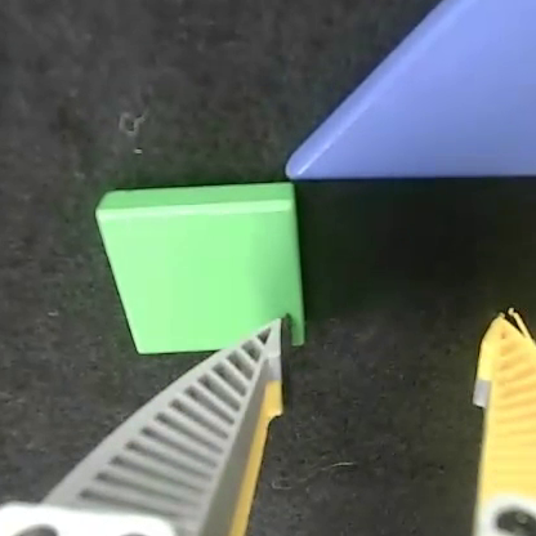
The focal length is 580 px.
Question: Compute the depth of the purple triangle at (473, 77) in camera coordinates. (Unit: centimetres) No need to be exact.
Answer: 9 centimetres

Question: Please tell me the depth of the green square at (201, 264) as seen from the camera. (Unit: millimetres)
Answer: 110 millimetres

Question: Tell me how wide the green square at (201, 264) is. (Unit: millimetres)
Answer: 36 millimetres

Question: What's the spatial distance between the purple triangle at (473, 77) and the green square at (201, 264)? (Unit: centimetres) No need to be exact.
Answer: 6 centimetres

